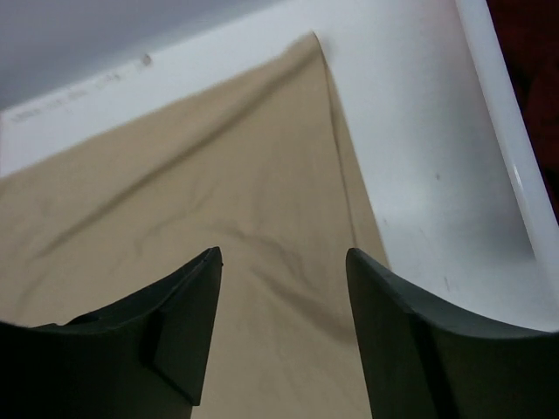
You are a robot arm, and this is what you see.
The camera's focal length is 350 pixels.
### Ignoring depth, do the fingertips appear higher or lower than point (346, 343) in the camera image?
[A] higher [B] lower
A

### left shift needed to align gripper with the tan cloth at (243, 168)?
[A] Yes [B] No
A

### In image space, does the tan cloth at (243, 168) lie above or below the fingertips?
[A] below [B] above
B

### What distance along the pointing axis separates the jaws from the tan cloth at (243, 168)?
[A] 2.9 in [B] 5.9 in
B

